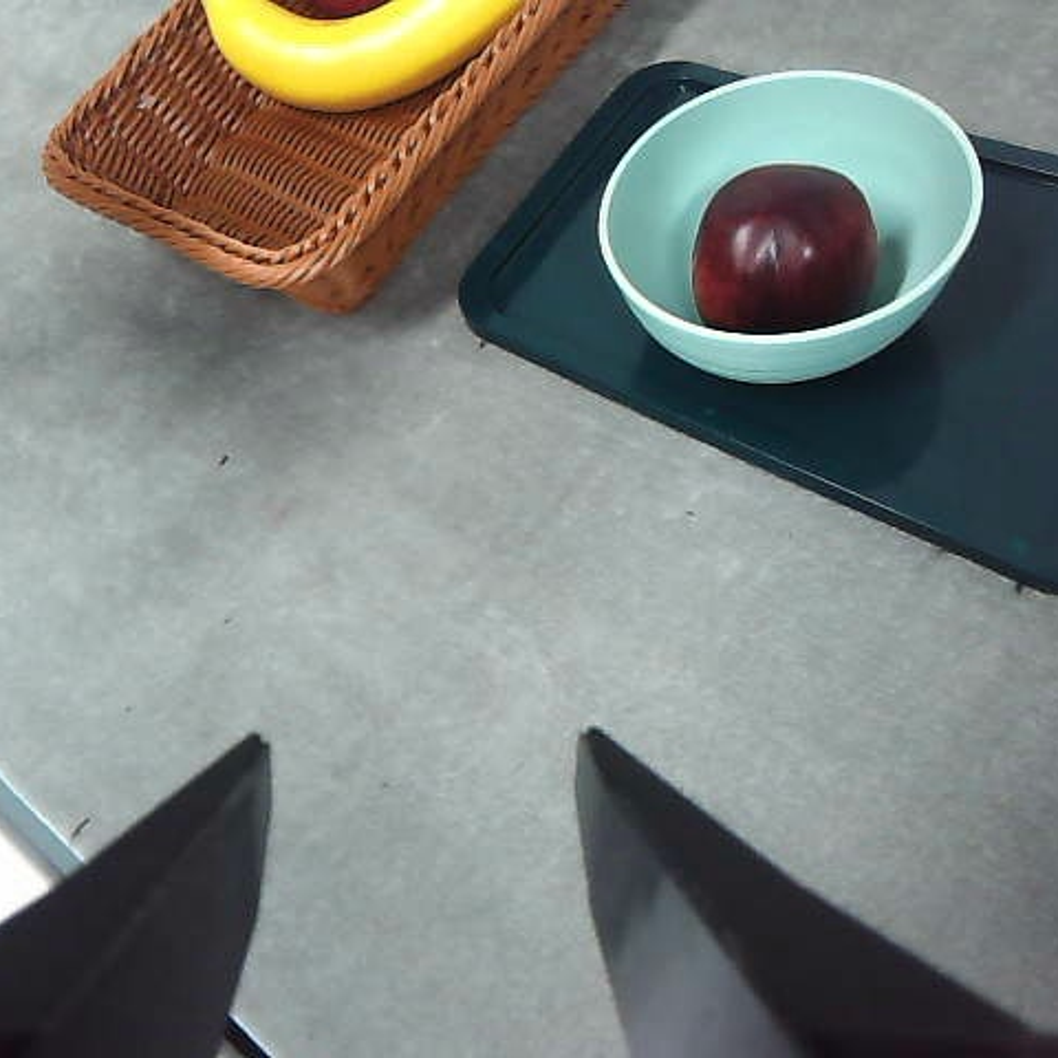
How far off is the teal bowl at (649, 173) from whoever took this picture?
Estimated at 37.1 centimeters.
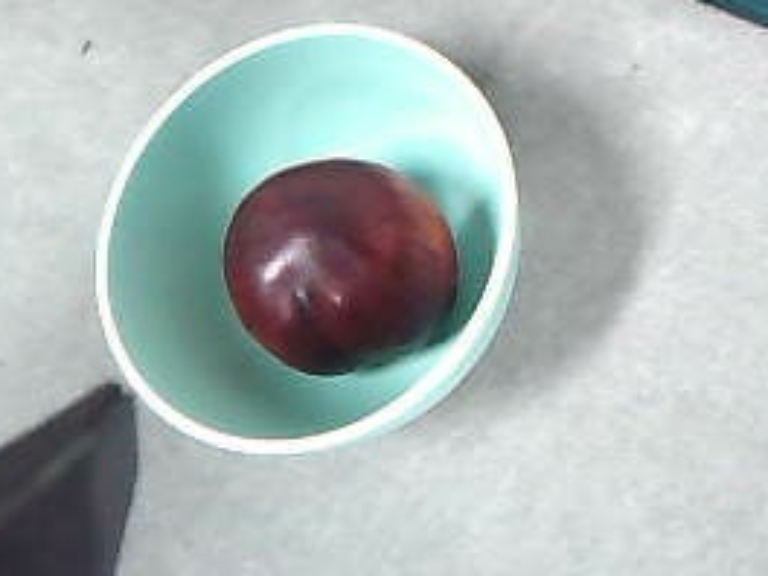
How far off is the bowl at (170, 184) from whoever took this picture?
Estimated at 38.1 centimeters.
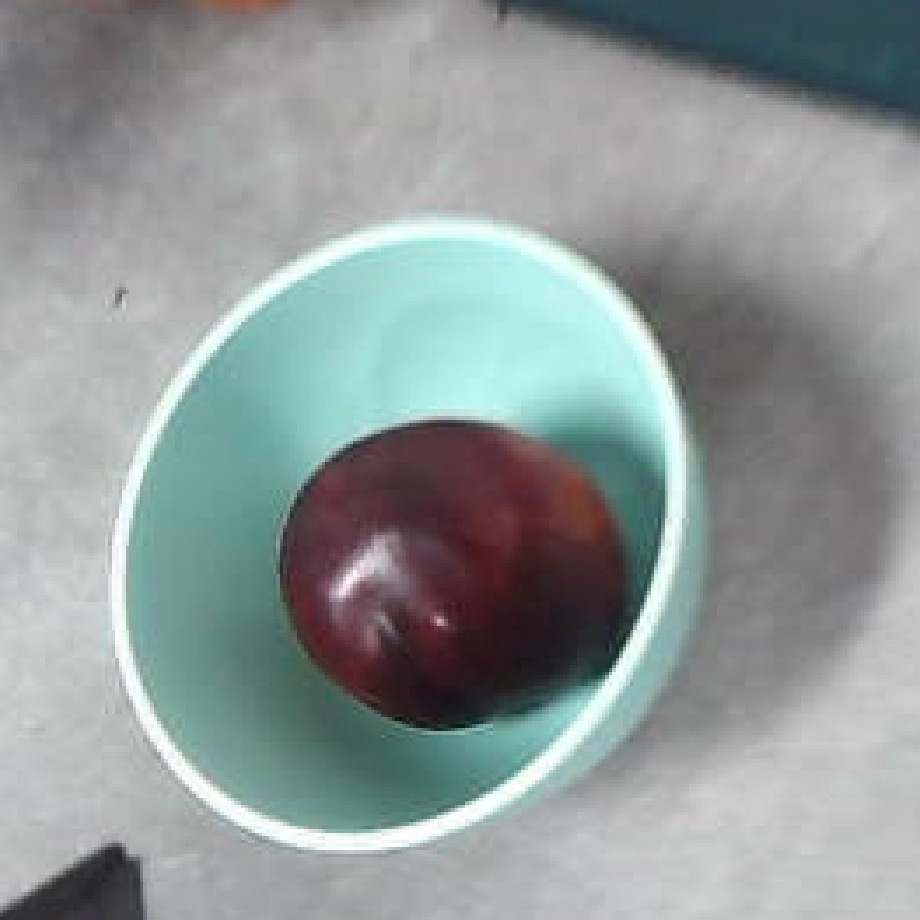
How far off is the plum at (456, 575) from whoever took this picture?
Estimated at 27.8 centimeters.
